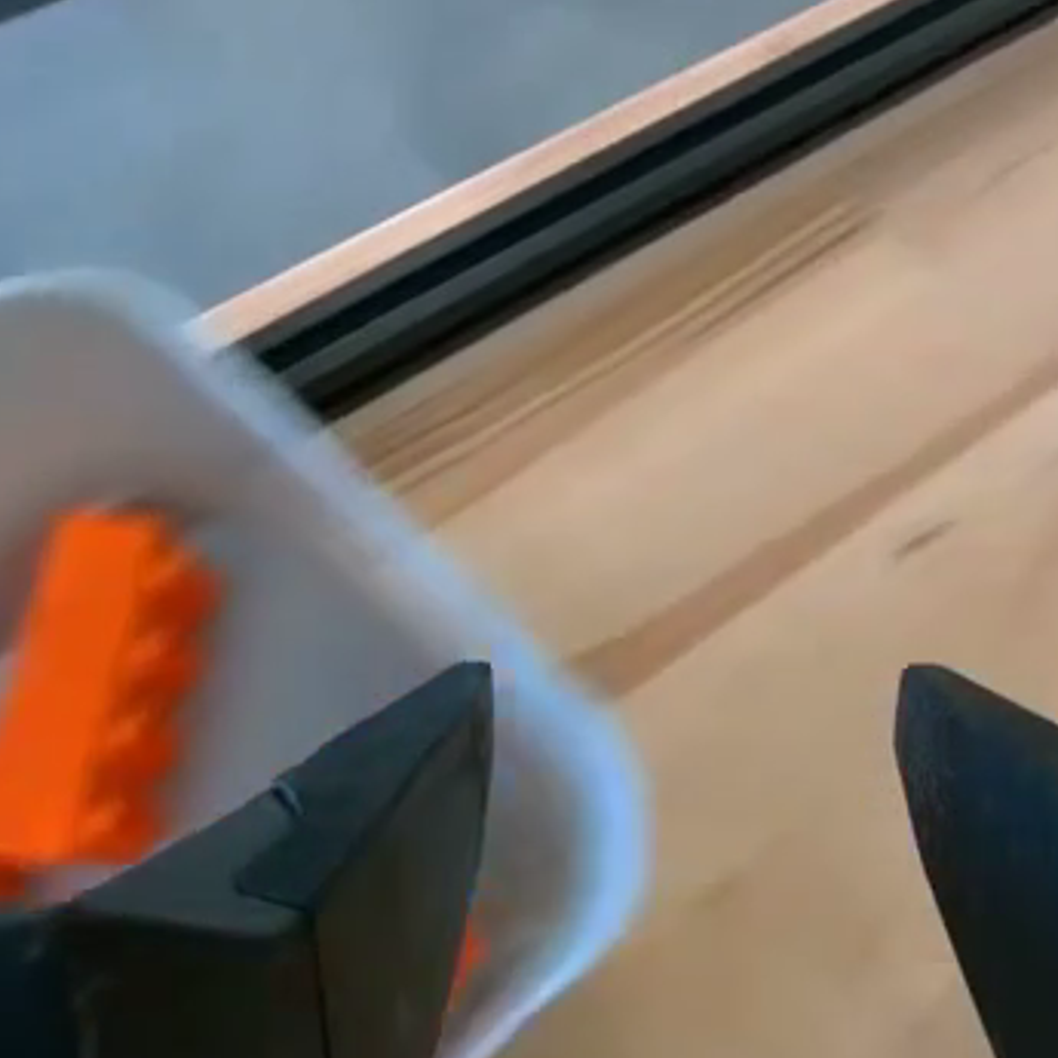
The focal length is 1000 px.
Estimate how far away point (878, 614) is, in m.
0.24
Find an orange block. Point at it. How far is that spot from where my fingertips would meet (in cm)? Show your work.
Where the fingertips would meet: pixel (713, 717), depth ≈ 11.0 cm
Orange block: pixel (78, 759), depth ≈ 18.1 cm
Ahead = object depth - fingertip depth = 18.1 - 11.0 = 7.1 cm
Right of the fingertips ≈ -11.0 cm
Down from the fingertips ≈ 2.0 cm
Total distance = √(ahead² + right² + down²) = √(7.1² + (-11.0)² + 2.0²) = 13.2 cm
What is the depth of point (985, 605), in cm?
24.0
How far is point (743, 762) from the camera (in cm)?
22.2
